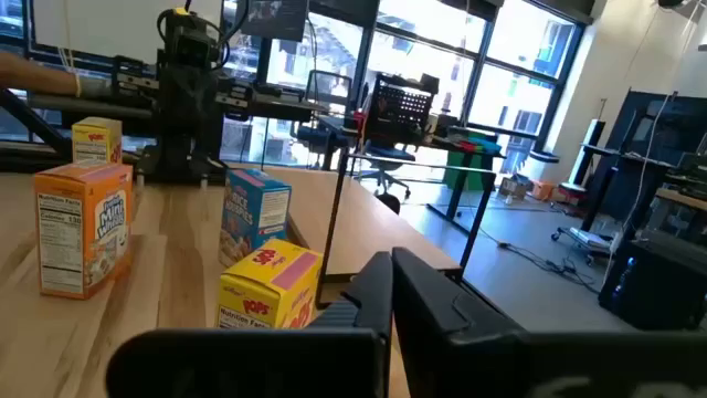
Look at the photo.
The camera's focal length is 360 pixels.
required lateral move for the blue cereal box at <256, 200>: Left.
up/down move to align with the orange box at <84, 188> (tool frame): Down 1.7 inches.
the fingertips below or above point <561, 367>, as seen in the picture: Above.
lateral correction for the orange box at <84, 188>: Left.
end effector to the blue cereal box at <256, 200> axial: 10.7 inches.
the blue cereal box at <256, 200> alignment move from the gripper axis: Left 4.9 inches and down 3.3 inches.
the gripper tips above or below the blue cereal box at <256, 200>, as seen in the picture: Below.
